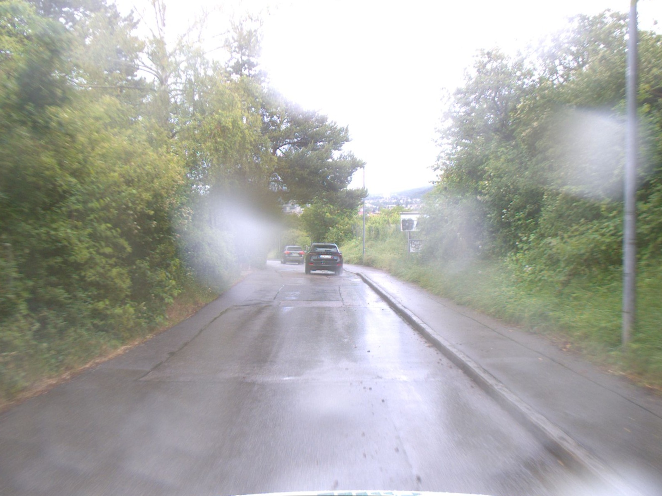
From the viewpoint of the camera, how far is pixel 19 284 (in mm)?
7321

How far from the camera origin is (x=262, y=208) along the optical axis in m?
39.6

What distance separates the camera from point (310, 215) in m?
65.7

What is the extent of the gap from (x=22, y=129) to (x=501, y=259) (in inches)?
459

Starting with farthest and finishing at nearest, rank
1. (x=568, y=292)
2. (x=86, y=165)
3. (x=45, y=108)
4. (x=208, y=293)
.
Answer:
(x=208, y=293)
(x=568, y=292)
(x=86, y=165)
(x=45, y=108)

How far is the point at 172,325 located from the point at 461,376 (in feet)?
21.7

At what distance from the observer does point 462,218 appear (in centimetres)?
2127

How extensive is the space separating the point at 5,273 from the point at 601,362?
21.6 feet

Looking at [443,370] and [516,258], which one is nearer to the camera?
[443,370]

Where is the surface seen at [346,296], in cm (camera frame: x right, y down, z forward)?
(44, 134, 1946)

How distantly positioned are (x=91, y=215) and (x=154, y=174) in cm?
136

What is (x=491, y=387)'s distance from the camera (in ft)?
22.8

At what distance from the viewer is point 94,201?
9416 millimetres

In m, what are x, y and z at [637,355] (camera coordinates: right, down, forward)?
(3.14, 1.05, 6.83)

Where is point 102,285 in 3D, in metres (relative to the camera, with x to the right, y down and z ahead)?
(-3.37, 0.52, 9.87)

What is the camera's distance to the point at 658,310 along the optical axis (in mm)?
7269

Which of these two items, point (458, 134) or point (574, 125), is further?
point (458, 134)

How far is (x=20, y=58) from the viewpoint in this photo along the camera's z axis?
20.0ft

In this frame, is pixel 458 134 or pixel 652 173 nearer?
pixel 652 173

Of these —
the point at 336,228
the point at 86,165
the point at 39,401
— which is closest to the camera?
the point at 39,401

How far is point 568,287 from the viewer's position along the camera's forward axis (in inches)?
394

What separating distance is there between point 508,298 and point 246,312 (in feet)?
20.0

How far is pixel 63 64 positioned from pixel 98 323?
4.18 m
